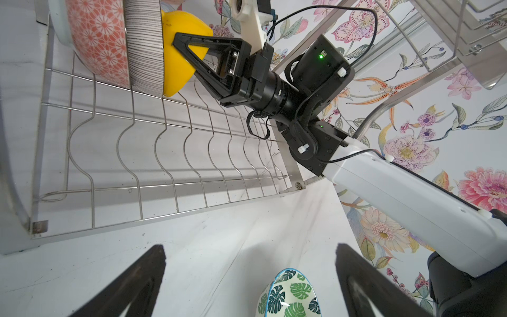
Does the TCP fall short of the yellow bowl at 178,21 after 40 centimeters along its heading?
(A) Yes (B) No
(B) No
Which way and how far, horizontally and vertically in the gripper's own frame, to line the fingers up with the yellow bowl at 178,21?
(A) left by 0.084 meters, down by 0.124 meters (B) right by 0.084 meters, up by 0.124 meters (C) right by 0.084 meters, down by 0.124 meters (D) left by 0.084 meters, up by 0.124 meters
(D) left by 0.084 meters, up by 0.124 meters
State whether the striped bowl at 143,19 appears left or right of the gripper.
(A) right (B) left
(B) left
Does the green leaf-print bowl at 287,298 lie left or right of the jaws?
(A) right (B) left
(A) right
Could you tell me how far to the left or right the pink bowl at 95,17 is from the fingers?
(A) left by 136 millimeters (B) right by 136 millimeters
(A) left by 136 millimeters
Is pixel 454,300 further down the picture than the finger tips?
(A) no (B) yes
(B) yes
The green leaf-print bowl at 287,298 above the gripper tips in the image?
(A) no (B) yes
(A) no
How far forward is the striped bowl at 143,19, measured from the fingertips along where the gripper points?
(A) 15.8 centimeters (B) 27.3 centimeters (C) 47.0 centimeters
(A) 15.8 centimeters
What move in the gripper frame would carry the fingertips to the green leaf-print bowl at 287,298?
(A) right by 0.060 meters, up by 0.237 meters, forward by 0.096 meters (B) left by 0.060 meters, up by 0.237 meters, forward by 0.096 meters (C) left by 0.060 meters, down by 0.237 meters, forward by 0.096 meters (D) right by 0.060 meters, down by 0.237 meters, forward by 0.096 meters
(D) right by 0.060 meters, down by 0.237 meters, forward by 0.096 meters
